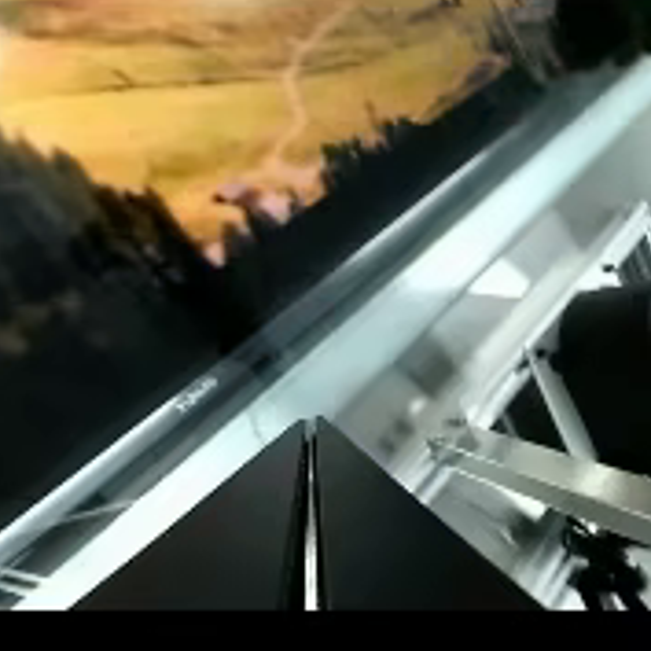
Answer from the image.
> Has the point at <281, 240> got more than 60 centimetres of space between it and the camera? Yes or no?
No.
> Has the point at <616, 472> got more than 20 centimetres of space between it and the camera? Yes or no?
Yes.
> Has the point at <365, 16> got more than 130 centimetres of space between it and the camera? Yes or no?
No.
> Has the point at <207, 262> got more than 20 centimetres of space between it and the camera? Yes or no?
Yes.
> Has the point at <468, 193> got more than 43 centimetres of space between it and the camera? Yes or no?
Yes.
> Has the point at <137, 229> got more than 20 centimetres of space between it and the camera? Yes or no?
Yes.
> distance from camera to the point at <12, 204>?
Roughly 40.1 centimetres.
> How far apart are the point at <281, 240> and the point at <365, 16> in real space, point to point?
Roughly 18.3 centimetres.
